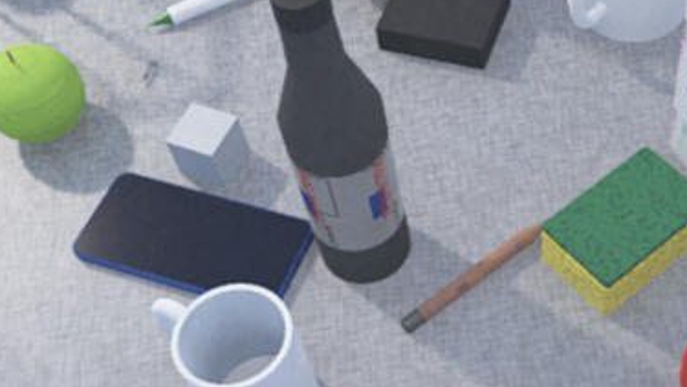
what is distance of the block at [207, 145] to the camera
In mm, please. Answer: 767 mm.
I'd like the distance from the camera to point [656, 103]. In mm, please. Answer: 774 mm.
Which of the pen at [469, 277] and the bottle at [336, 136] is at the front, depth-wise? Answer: The bottle.
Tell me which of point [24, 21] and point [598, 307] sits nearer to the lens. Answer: Point [598, 307].
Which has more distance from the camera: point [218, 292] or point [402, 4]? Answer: Point [402, 4].
